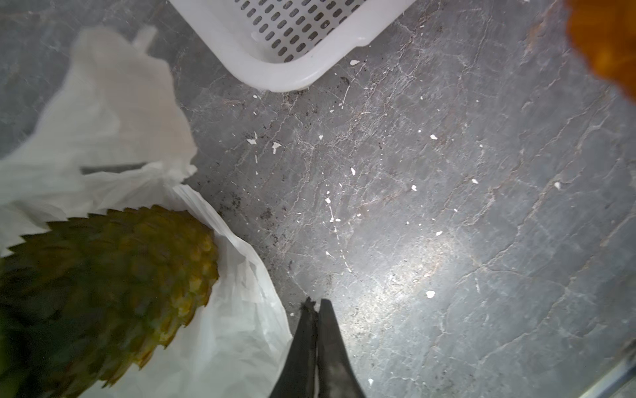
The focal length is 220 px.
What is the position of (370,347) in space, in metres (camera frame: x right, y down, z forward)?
(0.052, 0.144, 0.217)

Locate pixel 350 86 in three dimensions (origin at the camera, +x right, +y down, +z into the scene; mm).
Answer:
(33, -96, 221)

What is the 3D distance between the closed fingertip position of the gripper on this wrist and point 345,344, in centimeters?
15.5

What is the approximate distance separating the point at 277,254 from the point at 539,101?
0.967ft

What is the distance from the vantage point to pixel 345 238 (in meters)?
0.22

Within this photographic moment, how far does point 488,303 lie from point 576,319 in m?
0.09

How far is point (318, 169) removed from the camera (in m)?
0.22

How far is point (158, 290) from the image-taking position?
13.1cm

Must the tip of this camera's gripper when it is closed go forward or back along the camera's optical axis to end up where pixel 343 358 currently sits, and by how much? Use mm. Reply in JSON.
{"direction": "back", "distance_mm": 25}

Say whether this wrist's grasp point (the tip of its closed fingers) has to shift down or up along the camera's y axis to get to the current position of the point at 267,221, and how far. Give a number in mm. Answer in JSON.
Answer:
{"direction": "up", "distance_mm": 22}

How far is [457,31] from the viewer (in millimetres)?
221

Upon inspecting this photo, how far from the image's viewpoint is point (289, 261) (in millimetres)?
219

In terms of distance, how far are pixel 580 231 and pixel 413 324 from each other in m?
0.18

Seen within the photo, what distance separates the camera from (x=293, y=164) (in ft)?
0.72

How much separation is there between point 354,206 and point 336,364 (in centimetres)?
15.9

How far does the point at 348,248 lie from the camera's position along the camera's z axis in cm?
21.9

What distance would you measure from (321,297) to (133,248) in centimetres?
15.7

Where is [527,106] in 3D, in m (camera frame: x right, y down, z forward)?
(0.207, -0.077, 0.219)

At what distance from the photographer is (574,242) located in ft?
0.71

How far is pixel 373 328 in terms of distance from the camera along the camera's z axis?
0.22m

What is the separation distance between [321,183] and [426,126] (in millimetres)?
117

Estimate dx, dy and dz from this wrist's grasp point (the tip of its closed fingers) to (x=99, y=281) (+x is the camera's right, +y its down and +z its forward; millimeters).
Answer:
(-108, -8, 14)
